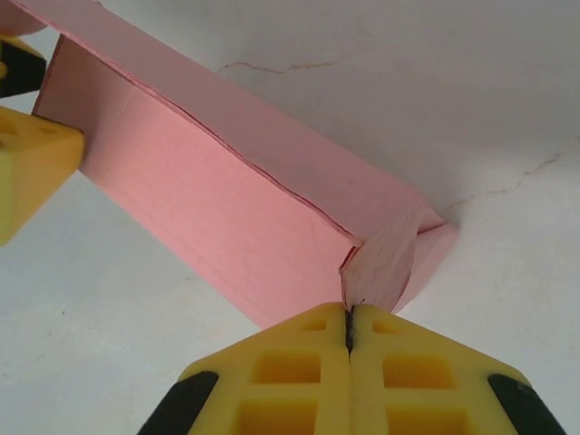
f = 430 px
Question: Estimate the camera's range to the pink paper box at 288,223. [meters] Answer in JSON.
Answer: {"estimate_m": 0.111}

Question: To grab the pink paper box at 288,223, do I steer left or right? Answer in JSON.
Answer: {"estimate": "left"}

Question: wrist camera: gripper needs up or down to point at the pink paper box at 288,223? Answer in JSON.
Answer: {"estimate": "up"}

